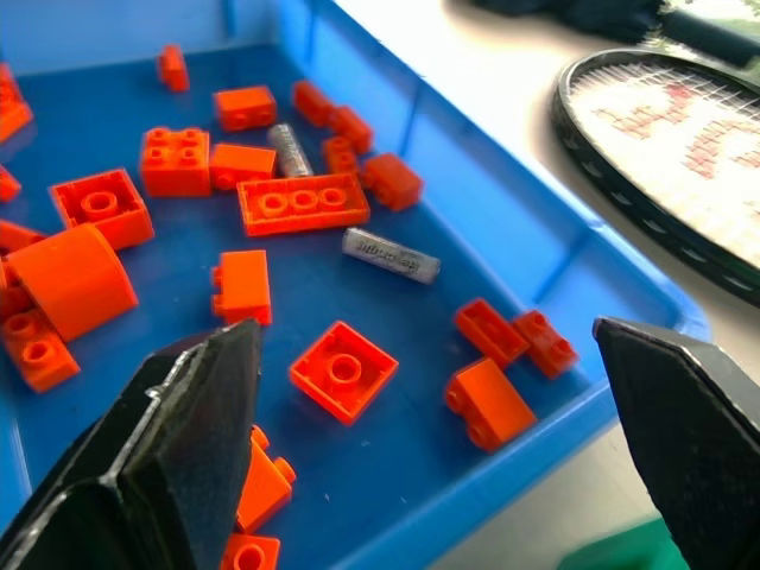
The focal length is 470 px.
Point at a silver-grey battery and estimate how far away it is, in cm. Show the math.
Position in the image: (365, 246)
Edge pixels: (343, 237), (437, 273)
Span in the image = √((437 - 343)² + (273 - 237)²) = 101 px
Real span ≈ 4.8 cm
Depth = focal length × real span / span in the image = 470 × 4.8 / 101 = 22.3 cm
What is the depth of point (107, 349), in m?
0.18
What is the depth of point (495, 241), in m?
0.23
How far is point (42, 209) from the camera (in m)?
0.22
